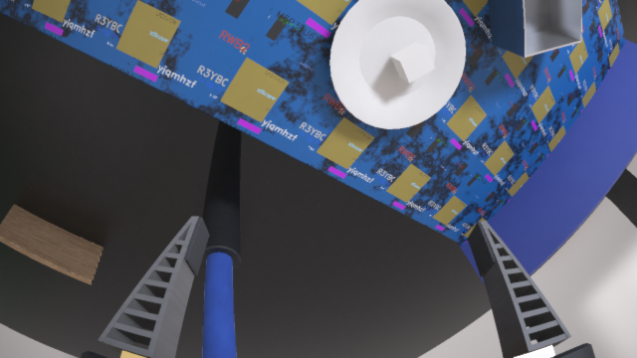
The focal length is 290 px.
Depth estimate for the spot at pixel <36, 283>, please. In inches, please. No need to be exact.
58 in.
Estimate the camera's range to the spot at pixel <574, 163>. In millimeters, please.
555 mm.
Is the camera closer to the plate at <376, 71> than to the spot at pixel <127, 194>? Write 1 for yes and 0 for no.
1
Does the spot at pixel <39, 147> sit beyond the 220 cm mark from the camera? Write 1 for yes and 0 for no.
0
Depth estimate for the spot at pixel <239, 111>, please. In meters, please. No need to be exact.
0.41 m.
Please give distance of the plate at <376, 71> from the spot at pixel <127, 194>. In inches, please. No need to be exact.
54 in.
